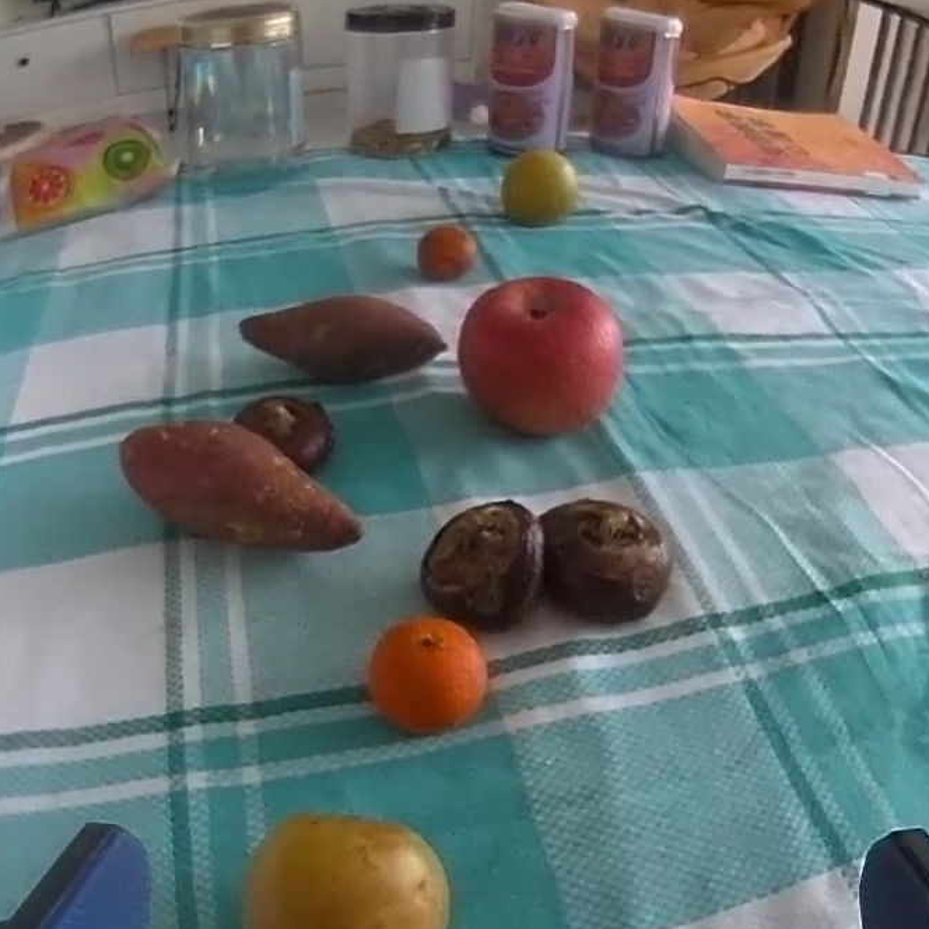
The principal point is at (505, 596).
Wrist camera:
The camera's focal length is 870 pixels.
pos of the large sweet potato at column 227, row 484 relative to cam, x right, y down, z forward, in centimeters (-9.1, -3.4, 27.7)
How is the red apple positioned relative to the camera? Give its x, y, z in centimeters, where the axes are x right, y down, z forward. (1.4, -9.1, 31.7)
Relative to the camera, where is the orange-covered book? Axes are x right, y down, z forward; units are centimeters. (18.6, -35.5, 61.0)
